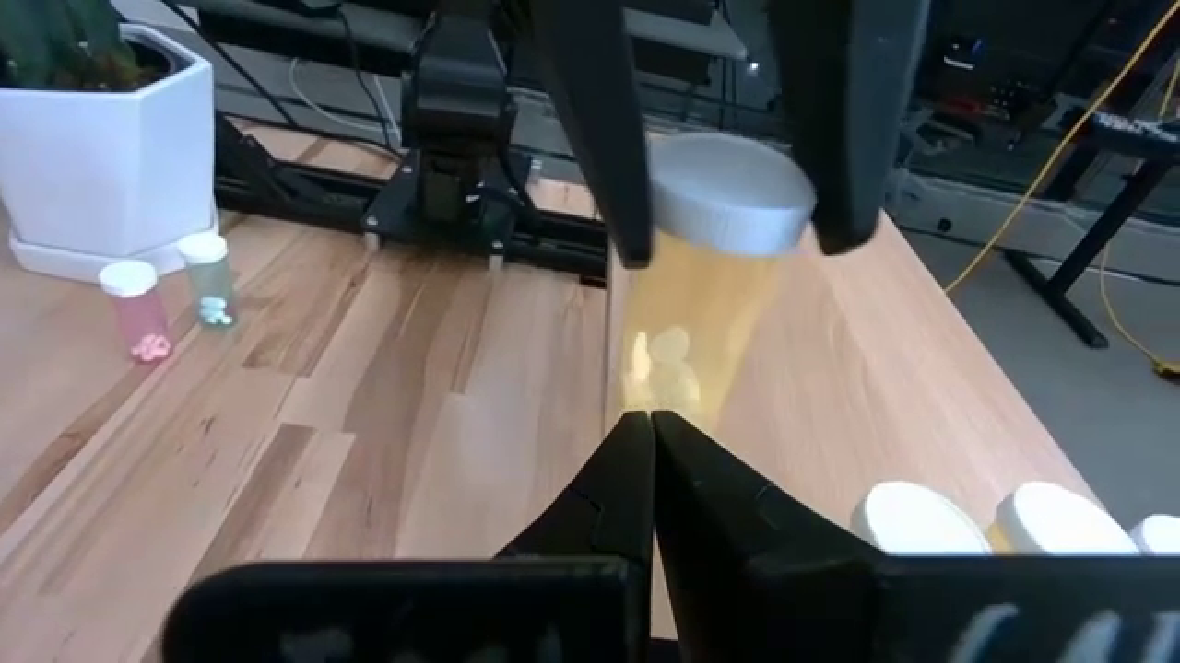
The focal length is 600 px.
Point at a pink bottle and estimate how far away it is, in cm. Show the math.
Location: (129, 279)
Endpoints: (120, 262), (163, 358)
Size in the image = √((163 - 120)² + (358 - 262)²) = 105 px
Actual size ≈ 6.4 cm
Distance = focal length · actual size / size in the image = 600 · 6.4 / 105 = 36.6 cm
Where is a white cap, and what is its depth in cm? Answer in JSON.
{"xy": [908, 518], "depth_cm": 12.2}
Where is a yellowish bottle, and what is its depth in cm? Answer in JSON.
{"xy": [756, 223], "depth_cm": 10.2}
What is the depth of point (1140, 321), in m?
2.660
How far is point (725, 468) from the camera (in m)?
0.079
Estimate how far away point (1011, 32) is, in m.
1.720
